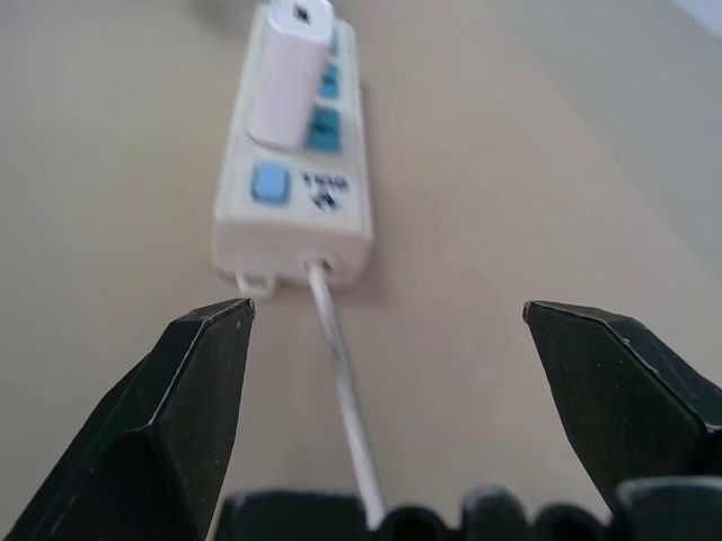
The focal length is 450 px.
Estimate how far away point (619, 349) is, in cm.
7.1
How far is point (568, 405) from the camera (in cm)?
8.5
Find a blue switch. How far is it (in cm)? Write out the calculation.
Pixel: (272, 183)
Opposite edges: (252, 184), (289, 184)
Size in pixels = 289 − 252 = 37 px
True size ≈ 1.4 cm
Depth = focal length × true size ÷ size in pixels = 450 × 1.4 ÷ 37 = 17.0 cm
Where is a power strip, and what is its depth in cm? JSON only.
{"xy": [291, 209], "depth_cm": 16.8}
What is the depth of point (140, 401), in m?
0.061
